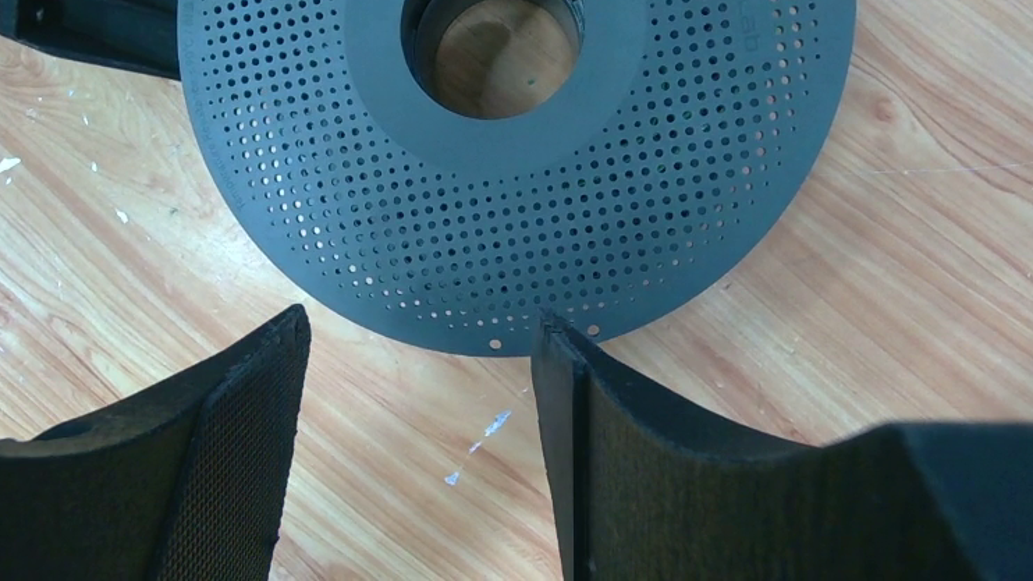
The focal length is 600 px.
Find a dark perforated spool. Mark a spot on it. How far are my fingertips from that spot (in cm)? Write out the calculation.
Where the fingertips would meet: at (421, 322), depth ≈ 14.9 cm
Dark perforated spool: at (448, 222), depth ≈ 18.5 cm
Forward = object depth − fingertip depth = 18.5 − 14.9 = 3.6 cm
Right of the fingertips ≈ 0.7 cm
Down from the fingertips ≈ -2.6 cm
Total distance = √(forward² + right² + down²) = √(3.6² + 0.7² + (-2.6)²) = 4.5 cm
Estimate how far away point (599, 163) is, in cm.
17.5
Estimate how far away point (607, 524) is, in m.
0.079
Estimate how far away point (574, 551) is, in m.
0.098
